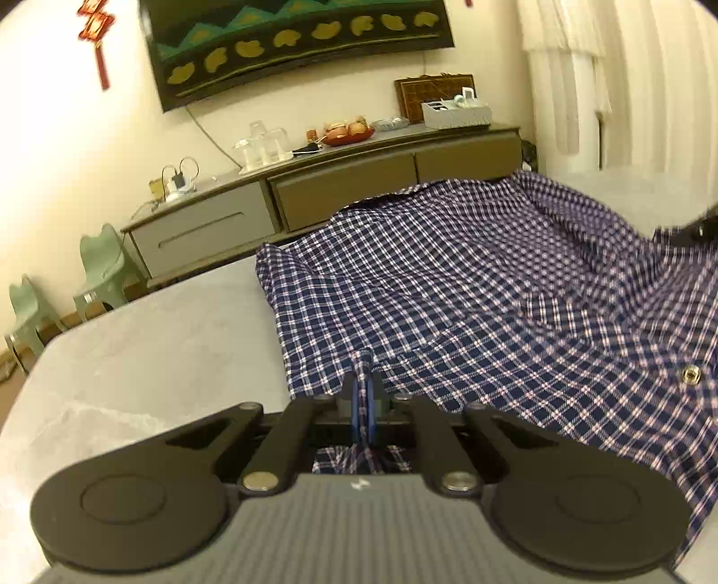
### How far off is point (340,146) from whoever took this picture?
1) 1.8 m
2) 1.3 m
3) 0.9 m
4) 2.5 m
2

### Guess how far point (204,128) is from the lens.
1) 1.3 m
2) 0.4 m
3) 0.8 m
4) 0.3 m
1

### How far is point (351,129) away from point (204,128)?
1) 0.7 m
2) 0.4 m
1

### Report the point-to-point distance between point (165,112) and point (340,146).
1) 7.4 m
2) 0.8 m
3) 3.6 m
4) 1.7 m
2

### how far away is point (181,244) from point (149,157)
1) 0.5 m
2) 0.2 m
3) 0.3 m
1

